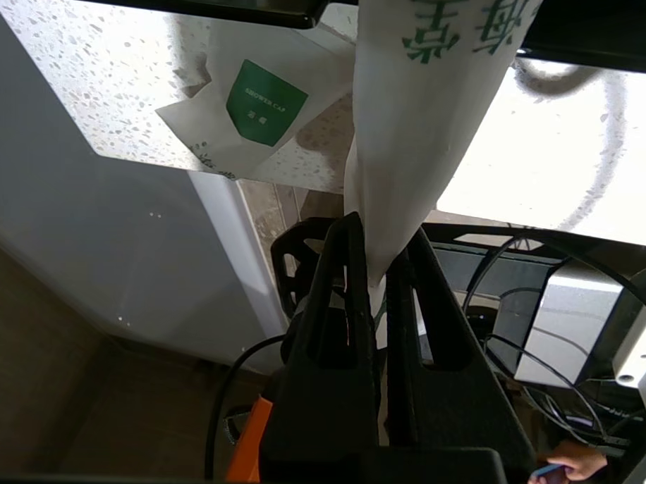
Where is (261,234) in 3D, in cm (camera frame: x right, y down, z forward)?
(-11.0, -1.4, 82.9)

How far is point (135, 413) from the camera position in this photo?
174.0cm

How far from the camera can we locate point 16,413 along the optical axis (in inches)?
55.37

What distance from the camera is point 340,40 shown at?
187 mm

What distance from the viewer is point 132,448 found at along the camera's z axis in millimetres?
1665

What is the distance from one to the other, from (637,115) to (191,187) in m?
0.685

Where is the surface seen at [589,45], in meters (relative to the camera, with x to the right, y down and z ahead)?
(0.073, -0.054, 0.123)

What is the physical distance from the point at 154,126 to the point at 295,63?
0.123 m

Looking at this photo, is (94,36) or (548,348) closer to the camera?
(94,36)

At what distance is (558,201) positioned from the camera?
233 millimetres

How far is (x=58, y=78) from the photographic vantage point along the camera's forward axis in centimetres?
26.0

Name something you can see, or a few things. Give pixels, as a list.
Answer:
- white packet [420,132]

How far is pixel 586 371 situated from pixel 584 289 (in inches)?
4.25

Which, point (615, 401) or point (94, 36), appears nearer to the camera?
point (94, 36)

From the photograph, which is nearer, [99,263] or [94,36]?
[94,36]

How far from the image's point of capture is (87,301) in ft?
4.705

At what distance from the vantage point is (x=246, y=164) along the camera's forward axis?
8.38 inches
